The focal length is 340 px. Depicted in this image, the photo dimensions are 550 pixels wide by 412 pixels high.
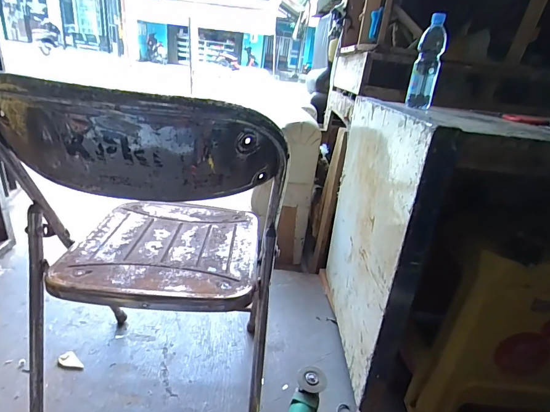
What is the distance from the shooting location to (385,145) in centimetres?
79.1

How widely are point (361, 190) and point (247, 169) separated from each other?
0.543m

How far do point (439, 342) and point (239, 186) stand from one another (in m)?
0.675

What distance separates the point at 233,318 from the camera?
111.9cm

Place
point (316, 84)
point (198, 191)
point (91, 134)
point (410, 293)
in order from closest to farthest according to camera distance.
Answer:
point (91, 134) < point (198, 191) < point (410, 293) < point (316, 84)

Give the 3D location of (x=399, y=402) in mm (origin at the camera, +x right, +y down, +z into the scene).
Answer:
(324, 511, 889)

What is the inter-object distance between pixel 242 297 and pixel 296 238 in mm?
1004

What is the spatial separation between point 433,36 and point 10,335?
1390 millimetres

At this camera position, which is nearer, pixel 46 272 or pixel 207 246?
pixel 46 272

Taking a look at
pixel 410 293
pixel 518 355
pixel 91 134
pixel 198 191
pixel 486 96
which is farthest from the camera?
pixel 486 96

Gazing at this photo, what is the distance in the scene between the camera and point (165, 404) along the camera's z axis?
0.829m

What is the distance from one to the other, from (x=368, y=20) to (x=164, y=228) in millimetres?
984

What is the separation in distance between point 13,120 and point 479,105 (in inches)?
52.13

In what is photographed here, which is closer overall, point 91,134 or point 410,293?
point 91,134

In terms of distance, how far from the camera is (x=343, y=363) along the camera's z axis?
100.3 centimetres

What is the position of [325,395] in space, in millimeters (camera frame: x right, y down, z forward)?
(131, 494, 892)

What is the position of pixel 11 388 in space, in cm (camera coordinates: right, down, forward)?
(-63.4, 43.9, 82.5)

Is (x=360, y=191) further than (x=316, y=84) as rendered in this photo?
No

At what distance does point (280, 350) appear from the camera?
3.389 feet

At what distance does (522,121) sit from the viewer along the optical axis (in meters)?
0.835

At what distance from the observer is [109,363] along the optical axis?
92.2 centimetres

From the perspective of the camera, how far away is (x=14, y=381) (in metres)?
0.840

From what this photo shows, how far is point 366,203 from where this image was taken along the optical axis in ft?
2.887
